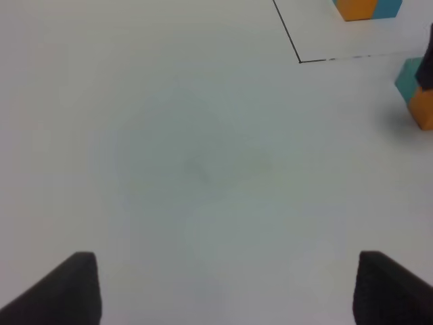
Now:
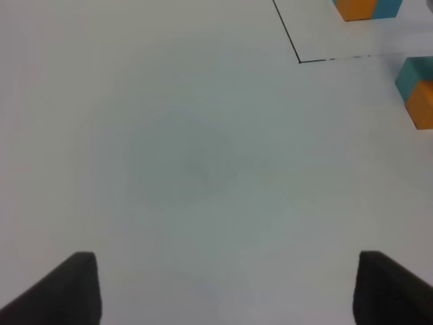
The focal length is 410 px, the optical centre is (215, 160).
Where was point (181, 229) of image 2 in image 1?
[181, 230]
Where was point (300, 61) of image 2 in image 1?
[300, 61]
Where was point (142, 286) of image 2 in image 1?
[142, 286]
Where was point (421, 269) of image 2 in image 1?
[420, 270]
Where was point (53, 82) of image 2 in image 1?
[52, 81]
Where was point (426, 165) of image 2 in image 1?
[425, 166]
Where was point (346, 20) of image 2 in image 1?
[345, 20]
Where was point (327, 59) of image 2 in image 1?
[327, 59]
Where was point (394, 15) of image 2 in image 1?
[394, 15]
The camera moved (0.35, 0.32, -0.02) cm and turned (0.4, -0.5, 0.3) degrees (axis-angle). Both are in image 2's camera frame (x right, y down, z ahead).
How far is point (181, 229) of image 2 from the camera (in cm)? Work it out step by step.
Match in image 1: (181, 230)
Lens distortion: small
Corrected for the turn = (181, 230) rotated by (-0.4, 0.5, -0.3) degrees = (185, 233)
Disparity in x = 185 - 181 = 4 px, too small to triangulate
Depth ~ 39.3 cm
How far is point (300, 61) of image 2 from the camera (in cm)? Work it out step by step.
Match in image 1: (300, 61)
Lens distortion: small
Corrected for the turn = (300, 61) rotated by (-0.4, 0.5, -0.3) degrees = (303, 63)
Disparity in x = 303 - 300 = 3 px, too small to triangulate
Depth ~ 53.5 cm
